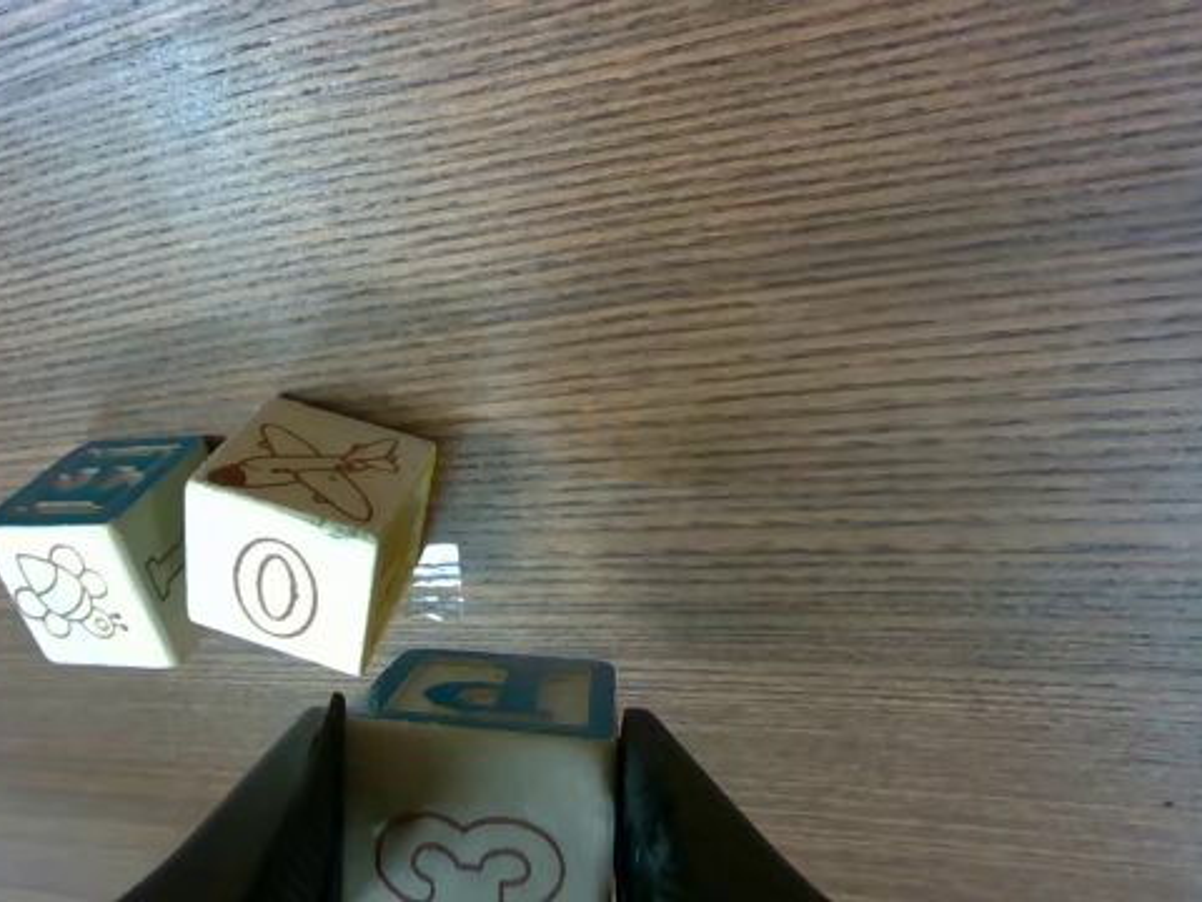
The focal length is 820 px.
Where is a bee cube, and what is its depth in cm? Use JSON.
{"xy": [78, 539], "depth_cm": 12.9}
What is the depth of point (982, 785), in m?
0.146
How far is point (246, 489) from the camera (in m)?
0.119
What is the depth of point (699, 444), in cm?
12.7
